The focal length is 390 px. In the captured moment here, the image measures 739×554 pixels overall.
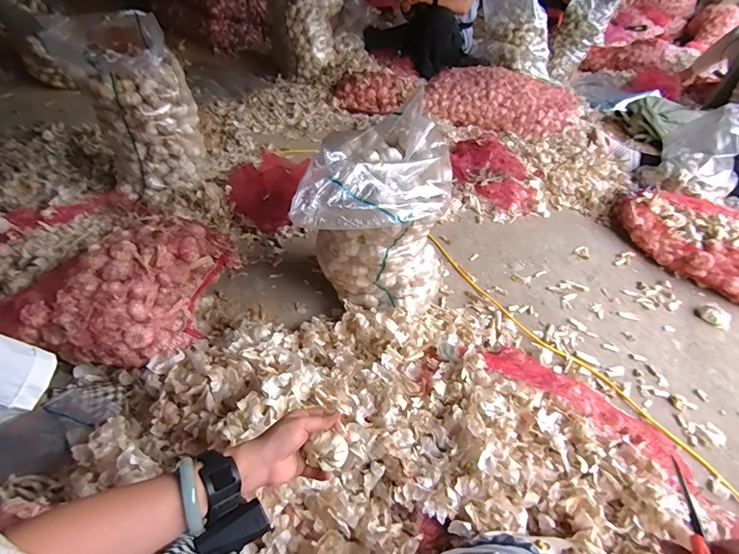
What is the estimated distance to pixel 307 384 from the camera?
79.2cm

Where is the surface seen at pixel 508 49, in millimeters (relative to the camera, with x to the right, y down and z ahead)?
(714, -1169, 2018)

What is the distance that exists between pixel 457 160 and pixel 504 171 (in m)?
0.19

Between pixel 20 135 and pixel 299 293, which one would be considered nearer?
pixel 299 293

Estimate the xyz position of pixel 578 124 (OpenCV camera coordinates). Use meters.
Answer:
(0.924, -0.675, 1.737)

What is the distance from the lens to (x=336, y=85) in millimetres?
1962

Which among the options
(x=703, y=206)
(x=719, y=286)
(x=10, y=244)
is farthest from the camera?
(x=703, y=206)

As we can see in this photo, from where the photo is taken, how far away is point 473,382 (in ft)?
2.72

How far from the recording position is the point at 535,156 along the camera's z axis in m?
1.66

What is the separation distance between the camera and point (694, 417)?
914mm

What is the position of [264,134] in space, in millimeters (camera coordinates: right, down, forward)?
(-466, -632, 1740)

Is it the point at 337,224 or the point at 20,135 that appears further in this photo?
the point at 20,135

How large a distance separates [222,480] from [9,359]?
1.699 feet

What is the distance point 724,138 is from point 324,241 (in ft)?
5.10

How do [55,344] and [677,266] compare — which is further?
[677,266]

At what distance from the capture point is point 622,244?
1394 mm

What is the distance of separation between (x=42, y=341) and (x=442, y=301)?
0.92m

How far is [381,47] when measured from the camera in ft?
7.51

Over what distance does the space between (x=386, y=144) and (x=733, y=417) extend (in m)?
1.03

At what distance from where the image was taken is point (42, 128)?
1.49 m

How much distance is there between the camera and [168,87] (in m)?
1.13

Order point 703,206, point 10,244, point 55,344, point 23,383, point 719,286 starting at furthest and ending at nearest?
point 703,206
point 719,286
point 10,244
point 55,344
point 23,383

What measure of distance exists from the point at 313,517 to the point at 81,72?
124.9 centimetres
